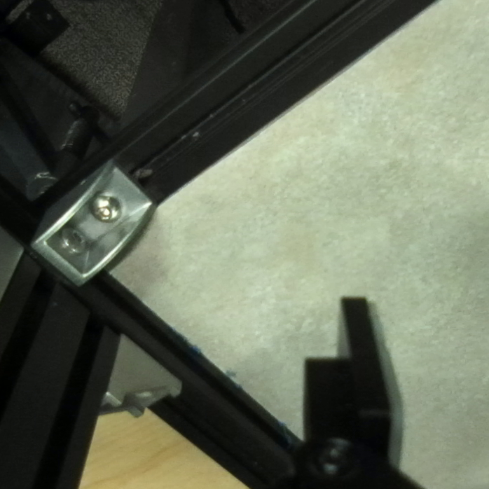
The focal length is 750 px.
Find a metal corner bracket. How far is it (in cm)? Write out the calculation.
Position in the image: (96, 221)
Endpoints: (52, 264), (134, 182)
Size in the image = √((134 − 52)² + (264 − 182)²) = 116 px
Actual size ≈ 3.5 cm
Distance = focal length × actual size ÷ size in the image = 750 × 3.5 ÷ 116 = 22.6 cm
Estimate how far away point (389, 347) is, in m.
0.269
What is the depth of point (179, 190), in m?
0.228
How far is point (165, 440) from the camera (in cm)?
29.9
